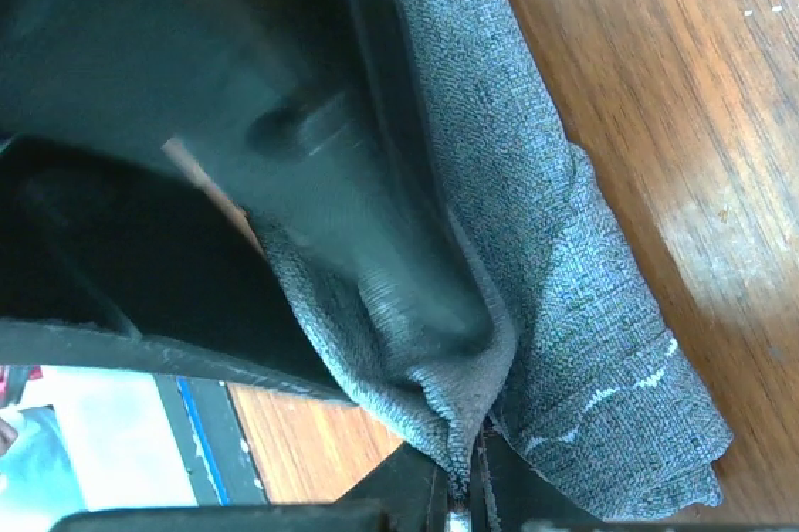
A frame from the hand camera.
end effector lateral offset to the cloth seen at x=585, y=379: Right: 3 cm
